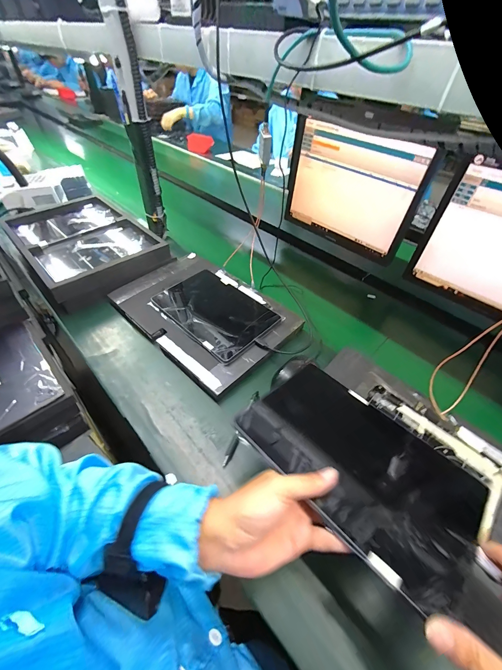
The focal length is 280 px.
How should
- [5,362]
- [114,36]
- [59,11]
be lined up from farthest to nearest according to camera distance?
[59,11] → [114,36] → [5,362]

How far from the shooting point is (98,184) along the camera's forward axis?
129.4cm

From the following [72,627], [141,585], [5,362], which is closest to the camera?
[72,627]

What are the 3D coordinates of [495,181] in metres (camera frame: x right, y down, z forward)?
(0.445, -0.280, 0.502)

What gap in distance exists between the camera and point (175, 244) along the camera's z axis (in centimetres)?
83.7

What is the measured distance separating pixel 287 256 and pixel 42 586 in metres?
0.89

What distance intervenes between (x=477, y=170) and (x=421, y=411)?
45.2 centimetres

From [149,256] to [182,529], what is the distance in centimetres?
60.7

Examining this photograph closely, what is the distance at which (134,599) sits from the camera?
28.3 centimetres

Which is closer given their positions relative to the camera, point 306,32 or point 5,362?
point 306,32

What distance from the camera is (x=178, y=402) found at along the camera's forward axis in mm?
493

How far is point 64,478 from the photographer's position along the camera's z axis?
0.30 meters

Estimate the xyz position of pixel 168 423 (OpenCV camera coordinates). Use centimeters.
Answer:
(-14.1, 15.0, 46.7)

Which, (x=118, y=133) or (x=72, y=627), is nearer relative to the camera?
(x=72, y=627)

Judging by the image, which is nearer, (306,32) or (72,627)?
(72,627)

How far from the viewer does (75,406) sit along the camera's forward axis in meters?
0.50

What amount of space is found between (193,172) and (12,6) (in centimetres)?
80.2

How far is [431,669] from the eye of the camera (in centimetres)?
30.9

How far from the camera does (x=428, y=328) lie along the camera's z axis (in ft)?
2.37

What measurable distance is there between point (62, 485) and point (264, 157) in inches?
21.38

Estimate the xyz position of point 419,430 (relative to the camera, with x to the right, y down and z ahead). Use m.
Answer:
(0.273, 0.154, 0.446)

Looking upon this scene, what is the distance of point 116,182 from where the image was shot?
4.455ft

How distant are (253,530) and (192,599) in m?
0.29
